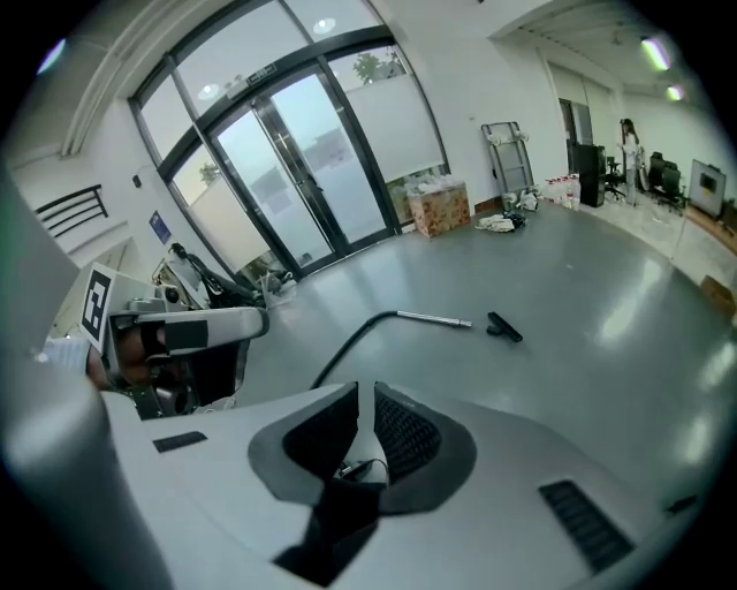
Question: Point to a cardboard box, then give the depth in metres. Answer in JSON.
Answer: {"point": [440, 209], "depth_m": 1.72}

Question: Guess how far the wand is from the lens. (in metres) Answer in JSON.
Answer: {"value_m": 1.03}

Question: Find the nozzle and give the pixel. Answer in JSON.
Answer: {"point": [503, 330]}

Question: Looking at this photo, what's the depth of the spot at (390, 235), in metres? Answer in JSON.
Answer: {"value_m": 2.30}

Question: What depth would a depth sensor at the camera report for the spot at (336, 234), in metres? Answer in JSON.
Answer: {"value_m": 2.19}

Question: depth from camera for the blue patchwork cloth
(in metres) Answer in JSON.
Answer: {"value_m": null}

